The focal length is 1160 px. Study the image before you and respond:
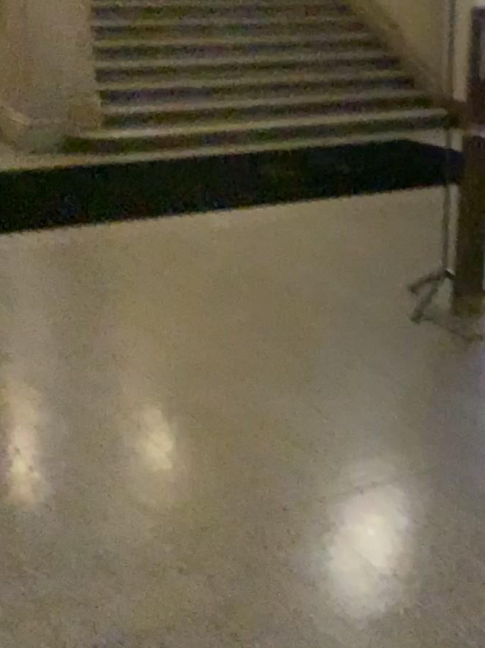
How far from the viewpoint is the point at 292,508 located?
3.41 meters

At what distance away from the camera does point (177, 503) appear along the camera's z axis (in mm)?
3467

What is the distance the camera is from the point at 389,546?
3.18 metres

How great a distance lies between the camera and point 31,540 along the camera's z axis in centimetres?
326

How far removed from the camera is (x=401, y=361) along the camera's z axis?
4.60 m

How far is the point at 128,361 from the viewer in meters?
4.67

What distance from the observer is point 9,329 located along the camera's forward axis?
510 cm

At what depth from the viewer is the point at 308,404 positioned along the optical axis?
4.19m
